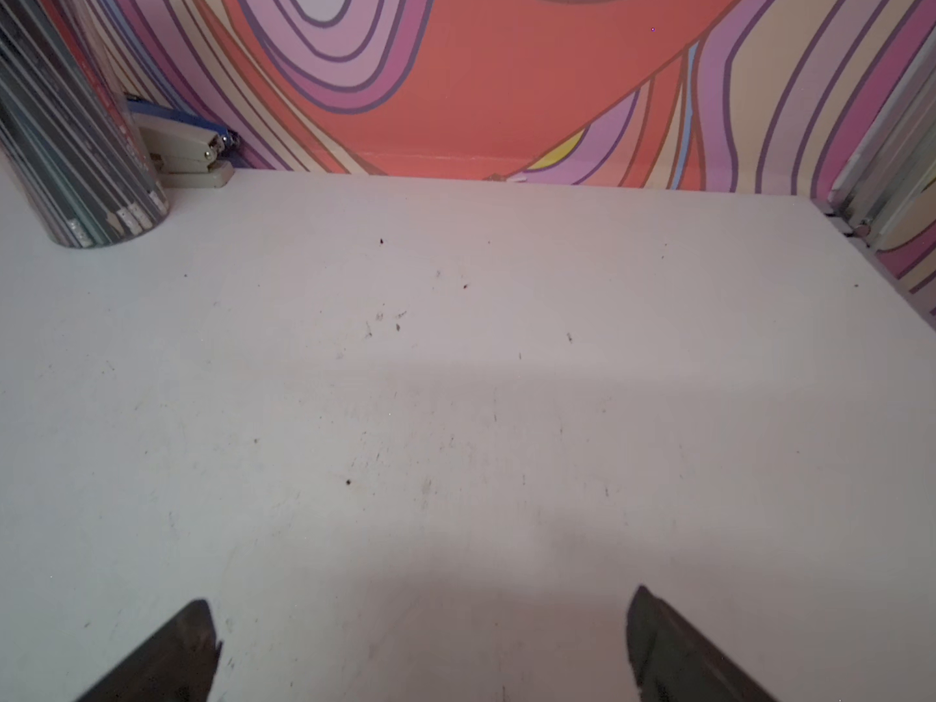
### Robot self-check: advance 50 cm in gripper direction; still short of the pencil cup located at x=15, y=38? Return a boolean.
false

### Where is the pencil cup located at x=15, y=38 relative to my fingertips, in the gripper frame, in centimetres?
left: 22.5 / up: 13.5 / forward: 22.0

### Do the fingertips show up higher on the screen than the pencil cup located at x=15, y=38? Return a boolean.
false

